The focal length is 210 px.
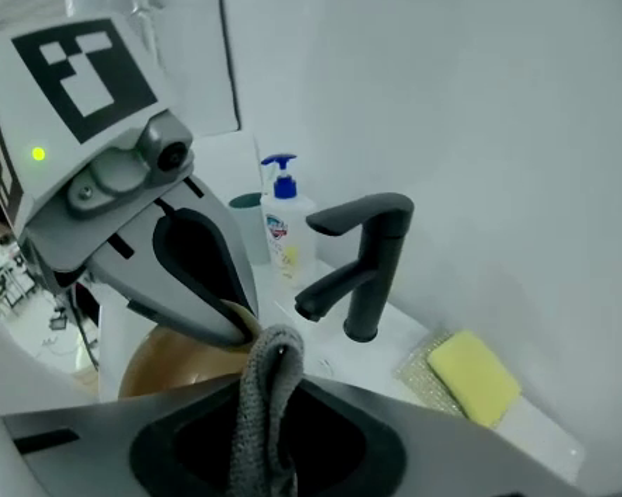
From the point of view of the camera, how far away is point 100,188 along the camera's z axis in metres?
0.062

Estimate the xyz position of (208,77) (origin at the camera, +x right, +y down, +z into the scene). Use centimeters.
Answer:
(-23.1, -42.5, 40.4)

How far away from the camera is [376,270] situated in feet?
0.644

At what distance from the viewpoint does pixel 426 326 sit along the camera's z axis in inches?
11.28

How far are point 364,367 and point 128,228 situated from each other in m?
0.266

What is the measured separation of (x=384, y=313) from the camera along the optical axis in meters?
0.291

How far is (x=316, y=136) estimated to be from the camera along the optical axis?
1.110ft

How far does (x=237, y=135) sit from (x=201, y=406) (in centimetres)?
54.4

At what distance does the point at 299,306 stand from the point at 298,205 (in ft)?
0.504

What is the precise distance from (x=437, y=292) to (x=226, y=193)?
1.584 ft

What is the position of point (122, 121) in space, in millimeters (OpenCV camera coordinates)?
(-76, -56, 61)

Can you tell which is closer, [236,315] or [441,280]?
[236,315]

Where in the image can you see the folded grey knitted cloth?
[268,388]

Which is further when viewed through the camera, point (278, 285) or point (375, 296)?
point (278, 285)

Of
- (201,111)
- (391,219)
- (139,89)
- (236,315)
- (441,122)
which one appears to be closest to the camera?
(139,89)

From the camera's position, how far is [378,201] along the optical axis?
17.0cm

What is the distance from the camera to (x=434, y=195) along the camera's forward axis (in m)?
0.232

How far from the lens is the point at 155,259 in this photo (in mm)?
87
